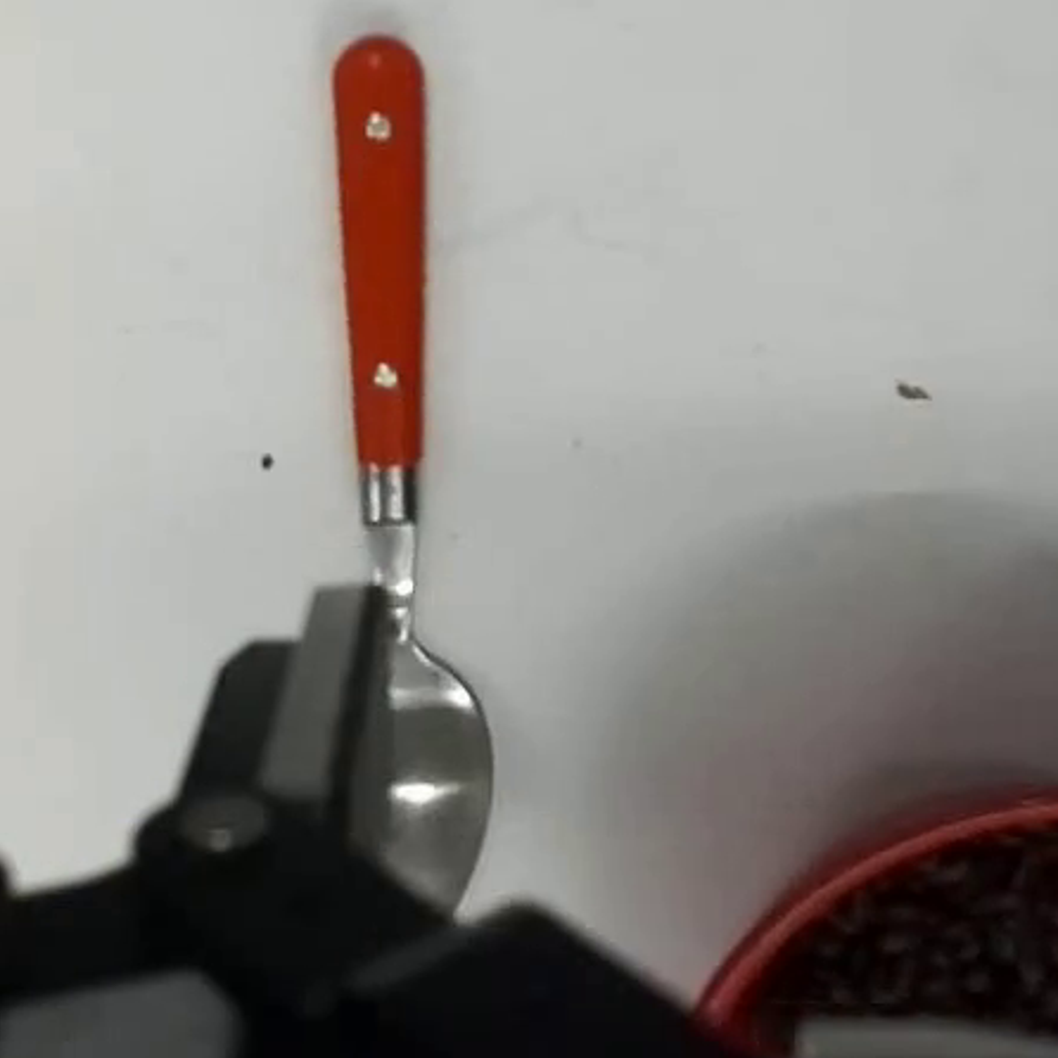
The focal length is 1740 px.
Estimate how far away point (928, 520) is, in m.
0.370
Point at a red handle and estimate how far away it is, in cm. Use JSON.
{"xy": [375, 81], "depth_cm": 32.8}
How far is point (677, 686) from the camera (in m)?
0.381
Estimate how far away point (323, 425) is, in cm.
35.8
